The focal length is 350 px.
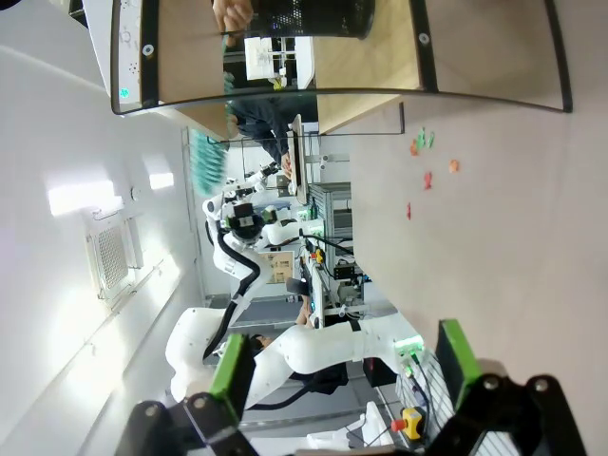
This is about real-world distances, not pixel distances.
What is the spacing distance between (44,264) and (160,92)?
93.15 inches

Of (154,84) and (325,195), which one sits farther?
(325,195)

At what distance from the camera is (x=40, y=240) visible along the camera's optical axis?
74.06 inches

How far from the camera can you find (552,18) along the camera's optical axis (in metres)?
0.190

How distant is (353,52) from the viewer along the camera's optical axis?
1.060ft

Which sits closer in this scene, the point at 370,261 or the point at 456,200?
the point at 456,200

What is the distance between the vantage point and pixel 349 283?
257.5 cm

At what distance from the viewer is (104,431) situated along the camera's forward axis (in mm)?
2215

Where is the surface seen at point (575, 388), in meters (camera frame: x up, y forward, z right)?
(-0.136, 0.216, 0.251)

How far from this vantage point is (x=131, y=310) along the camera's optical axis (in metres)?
3.211

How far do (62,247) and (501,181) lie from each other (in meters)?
2.675

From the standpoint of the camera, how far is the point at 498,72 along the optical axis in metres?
0.294

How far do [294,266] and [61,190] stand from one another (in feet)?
7.675

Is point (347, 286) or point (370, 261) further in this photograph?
point (347, 286)

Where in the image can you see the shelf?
(361, 95)

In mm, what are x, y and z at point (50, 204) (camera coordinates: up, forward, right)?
(235, 2046, -1767)

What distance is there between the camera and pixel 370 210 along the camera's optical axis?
84.0 cm

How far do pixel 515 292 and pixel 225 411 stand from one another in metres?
0.343
